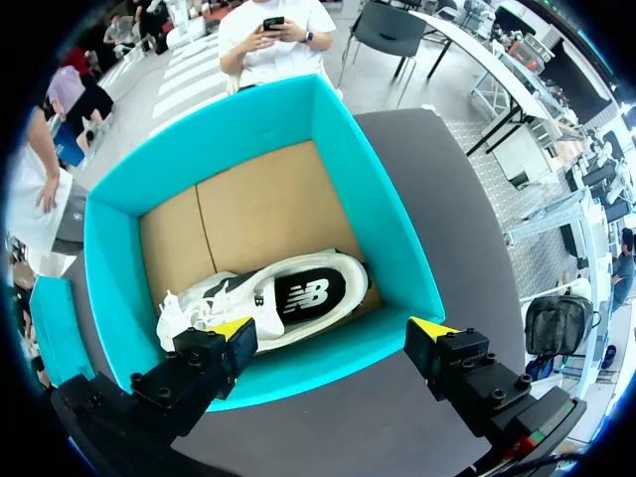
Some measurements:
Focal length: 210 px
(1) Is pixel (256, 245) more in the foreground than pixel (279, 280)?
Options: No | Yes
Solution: No
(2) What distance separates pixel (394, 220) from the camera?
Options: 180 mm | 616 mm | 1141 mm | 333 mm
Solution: 180 mm
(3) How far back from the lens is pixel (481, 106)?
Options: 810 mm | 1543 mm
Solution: 1543 mm
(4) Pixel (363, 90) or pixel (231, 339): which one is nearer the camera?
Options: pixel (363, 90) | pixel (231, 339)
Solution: pixel (231, 339)
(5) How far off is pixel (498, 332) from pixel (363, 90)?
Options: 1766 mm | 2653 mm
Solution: 1766 mm
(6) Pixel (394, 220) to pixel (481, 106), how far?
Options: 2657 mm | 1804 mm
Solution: 2657 mm
